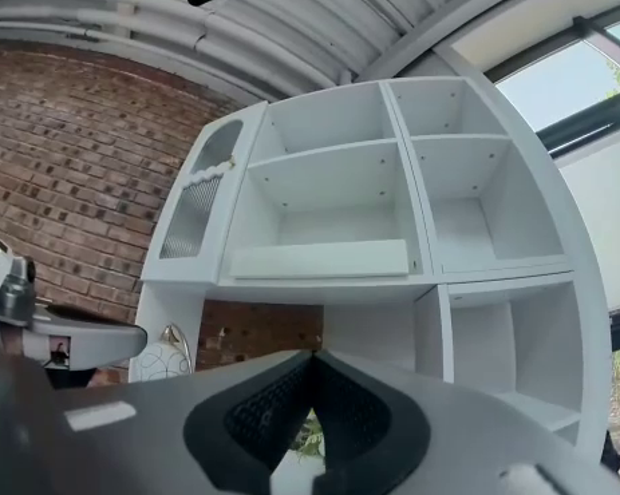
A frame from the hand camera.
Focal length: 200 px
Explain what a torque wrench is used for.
A torque wrench is used to tighten a bolt or nut to a specific torque.

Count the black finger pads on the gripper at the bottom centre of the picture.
There are two black finger pads.

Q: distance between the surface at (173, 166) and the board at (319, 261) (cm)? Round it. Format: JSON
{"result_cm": 91}

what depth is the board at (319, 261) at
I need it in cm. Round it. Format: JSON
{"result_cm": 34}

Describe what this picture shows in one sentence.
A robot gripper with black fingers faces a white shelving unit with mostly empty compartments, in a room with a brick wall on the left and windows on the right.

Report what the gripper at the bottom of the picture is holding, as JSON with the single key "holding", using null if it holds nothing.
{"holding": null}

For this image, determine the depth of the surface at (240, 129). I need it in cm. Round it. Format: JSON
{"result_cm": 59}

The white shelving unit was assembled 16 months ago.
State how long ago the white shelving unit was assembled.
The white shelving unit was assembled 16 months ago.

